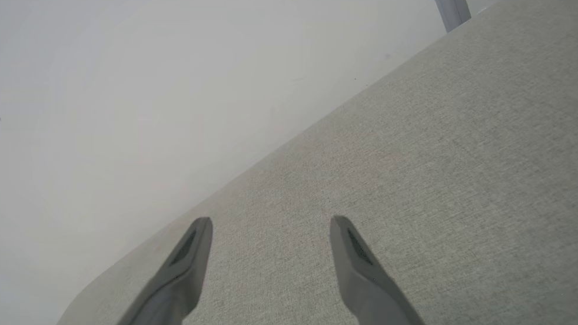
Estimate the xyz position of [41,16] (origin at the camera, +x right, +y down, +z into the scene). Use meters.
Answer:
(-0.407, -0.242, 0.440)

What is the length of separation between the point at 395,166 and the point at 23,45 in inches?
24.30

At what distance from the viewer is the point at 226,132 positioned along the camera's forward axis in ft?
1.93

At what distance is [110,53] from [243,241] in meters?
0.42

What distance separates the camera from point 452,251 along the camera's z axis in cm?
17.6

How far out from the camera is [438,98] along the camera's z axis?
0.934 feet

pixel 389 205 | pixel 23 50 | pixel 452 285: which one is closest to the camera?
pixel 452 285

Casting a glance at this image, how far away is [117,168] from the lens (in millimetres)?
595

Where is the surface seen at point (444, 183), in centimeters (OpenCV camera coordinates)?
(10.8, 1.5, 21.1)

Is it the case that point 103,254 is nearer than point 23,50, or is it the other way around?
point 23,50

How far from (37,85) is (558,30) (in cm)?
73.0

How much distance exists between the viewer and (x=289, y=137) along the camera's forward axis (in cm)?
61.1

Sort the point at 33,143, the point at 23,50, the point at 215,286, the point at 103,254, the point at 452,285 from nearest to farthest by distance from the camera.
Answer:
the point at 452,285, the point at 215,286, the point at 23,50, the point at 33,143, the point at 103,254

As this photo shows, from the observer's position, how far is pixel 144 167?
0.60m

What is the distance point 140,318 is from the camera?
0.06 metres

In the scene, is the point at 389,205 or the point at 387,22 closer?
the point at 389,205

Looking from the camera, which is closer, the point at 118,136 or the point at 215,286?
the point at 215,286

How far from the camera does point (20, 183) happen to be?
0.58 metres

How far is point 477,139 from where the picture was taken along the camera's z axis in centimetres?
22.3

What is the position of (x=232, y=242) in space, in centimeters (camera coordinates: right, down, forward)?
(-6.2, 8.8, 30.9)

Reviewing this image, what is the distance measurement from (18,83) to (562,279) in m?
0.74

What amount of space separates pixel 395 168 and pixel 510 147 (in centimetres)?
7.7

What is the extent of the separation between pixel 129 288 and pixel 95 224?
355 mm
